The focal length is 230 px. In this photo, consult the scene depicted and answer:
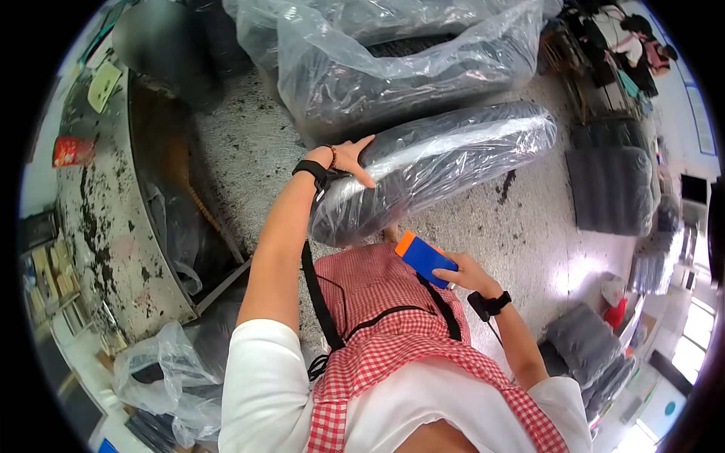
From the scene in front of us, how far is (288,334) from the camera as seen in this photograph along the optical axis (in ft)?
0.64

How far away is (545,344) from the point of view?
6.069ft

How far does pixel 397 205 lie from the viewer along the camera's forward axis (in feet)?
1.65

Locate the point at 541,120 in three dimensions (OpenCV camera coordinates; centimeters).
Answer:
(47.1, -31.8, 46.3)

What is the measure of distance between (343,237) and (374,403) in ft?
1.18

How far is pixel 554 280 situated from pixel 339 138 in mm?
2376

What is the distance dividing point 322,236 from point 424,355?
13.18 inches

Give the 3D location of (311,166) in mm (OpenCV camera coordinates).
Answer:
(-100, -111, 358)

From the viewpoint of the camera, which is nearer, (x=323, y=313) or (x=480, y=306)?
(x=480, y=306)

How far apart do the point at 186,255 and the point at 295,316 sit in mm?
883

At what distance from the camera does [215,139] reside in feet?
3.60

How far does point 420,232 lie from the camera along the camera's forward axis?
139.1cm

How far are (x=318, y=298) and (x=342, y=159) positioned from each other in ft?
1.07

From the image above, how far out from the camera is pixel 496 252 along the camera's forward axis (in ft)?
5.00

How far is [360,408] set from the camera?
170 mm

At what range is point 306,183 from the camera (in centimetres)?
34.2

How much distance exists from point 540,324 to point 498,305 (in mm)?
2306

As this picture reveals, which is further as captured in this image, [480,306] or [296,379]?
[480,306]

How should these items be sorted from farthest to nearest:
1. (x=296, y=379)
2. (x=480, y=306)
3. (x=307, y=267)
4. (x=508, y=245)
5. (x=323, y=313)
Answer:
(x=508, y=245) → (x=307, y=267) → (x=323, y=313) → (x=480, y=306) → (x=296, y=379)

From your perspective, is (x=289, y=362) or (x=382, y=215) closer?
(x=289, y=362)

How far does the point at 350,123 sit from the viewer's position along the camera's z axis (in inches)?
18.53

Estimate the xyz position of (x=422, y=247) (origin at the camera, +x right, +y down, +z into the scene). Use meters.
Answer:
(0.102, 0.028, 0.474)

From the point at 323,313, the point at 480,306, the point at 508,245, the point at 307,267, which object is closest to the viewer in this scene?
the point at 480,306
